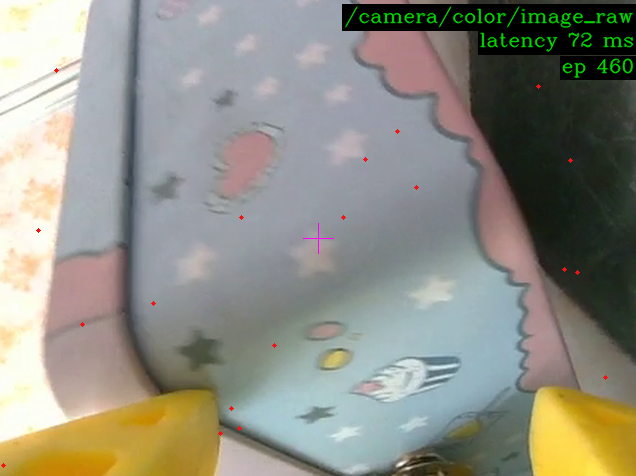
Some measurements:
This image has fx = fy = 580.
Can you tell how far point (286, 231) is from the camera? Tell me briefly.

8.8 cm.

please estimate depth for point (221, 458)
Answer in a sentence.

That's 11.5 cm.

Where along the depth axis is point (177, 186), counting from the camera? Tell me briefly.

10.3 cm, roughly.

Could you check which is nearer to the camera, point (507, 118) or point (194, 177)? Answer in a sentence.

That's point (194, 177).

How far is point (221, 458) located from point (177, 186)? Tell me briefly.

Around 5.2 cm, point to point.

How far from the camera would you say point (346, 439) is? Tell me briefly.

Depth: 12.0 cm.

